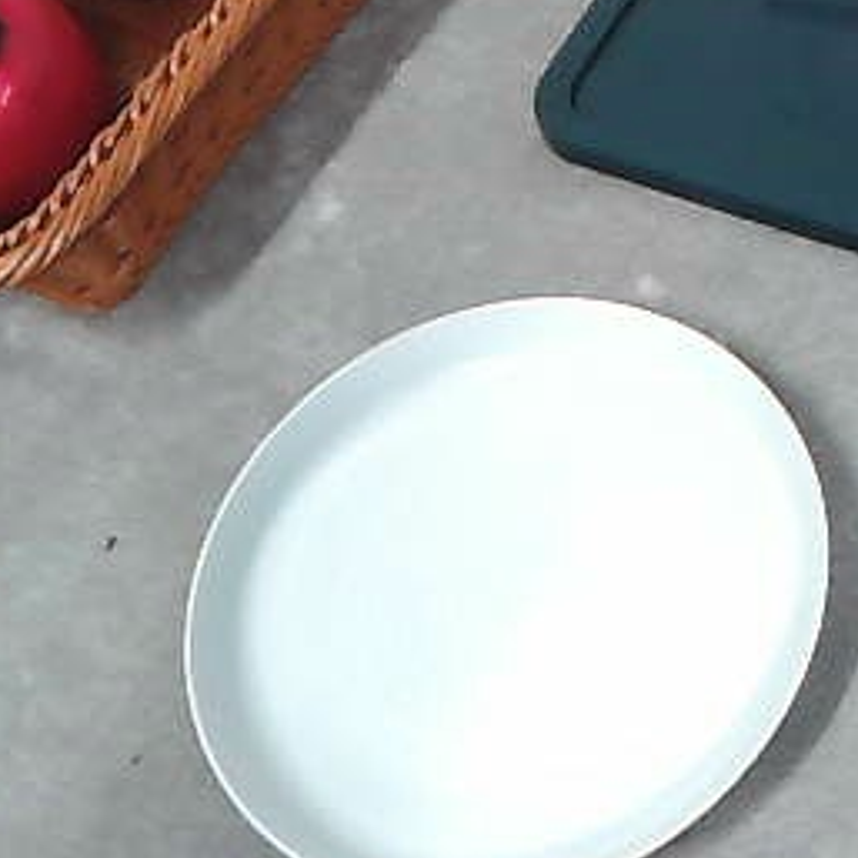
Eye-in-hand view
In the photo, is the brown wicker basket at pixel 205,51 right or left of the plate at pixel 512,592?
Left
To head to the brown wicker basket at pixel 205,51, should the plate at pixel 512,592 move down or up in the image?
Up
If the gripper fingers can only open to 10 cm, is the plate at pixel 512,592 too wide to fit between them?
Yes
